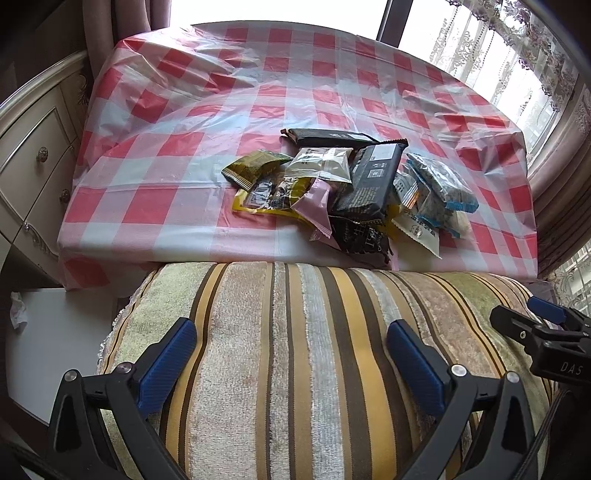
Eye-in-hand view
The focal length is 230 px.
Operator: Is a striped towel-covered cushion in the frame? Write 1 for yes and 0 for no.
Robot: 1
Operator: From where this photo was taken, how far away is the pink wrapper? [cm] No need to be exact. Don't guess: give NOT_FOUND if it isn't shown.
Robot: 18
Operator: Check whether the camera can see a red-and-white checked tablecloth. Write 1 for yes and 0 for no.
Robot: 1
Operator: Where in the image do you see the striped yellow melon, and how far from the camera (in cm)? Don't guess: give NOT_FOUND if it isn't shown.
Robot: NOT_FOUND
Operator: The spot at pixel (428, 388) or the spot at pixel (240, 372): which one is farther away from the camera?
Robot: spot at pixel (240, 372)
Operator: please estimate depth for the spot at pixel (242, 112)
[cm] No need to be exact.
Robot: 32
